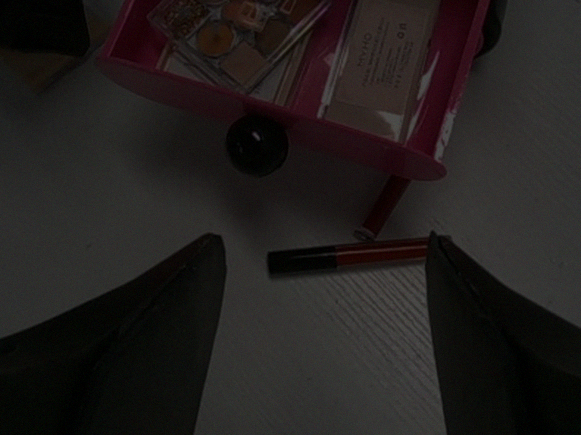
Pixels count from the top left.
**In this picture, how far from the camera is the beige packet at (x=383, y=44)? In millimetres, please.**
287 mm

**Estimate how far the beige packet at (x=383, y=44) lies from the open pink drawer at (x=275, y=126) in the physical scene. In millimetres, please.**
72 mm

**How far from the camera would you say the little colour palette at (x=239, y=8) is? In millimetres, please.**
294 mm

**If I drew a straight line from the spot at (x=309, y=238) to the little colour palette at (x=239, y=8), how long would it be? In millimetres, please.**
132 mm

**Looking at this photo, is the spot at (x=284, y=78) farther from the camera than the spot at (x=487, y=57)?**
nope

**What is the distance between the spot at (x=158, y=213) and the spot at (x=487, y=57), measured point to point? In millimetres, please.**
231 mm

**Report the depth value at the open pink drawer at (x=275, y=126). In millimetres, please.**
269 mm

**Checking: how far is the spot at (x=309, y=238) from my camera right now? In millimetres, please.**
336 mm

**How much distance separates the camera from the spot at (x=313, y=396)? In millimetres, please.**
309 mm

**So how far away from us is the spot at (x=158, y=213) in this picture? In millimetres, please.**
351 mm

